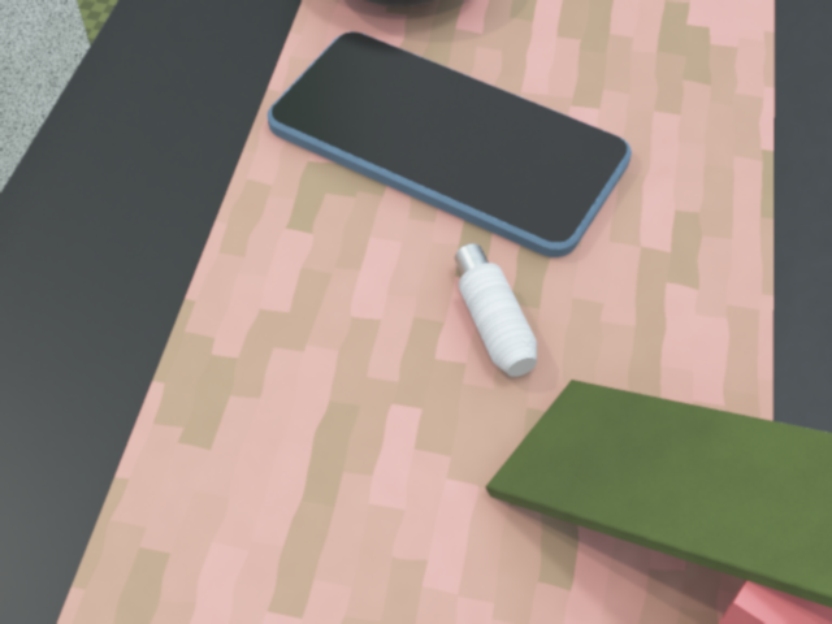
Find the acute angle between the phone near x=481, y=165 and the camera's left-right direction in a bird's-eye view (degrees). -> 30 deg
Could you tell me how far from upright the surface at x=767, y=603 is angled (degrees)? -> 90 deg
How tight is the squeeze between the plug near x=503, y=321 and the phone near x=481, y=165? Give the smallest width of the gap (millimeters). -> 15 mm
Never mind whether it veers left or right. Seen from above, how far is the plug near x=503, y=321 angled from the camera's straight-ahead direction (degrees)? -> 20 deg
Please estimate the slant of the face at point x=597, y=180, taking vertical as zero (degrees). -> 90 deg
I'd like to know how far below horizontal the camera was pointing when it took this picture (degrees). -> 54 deg
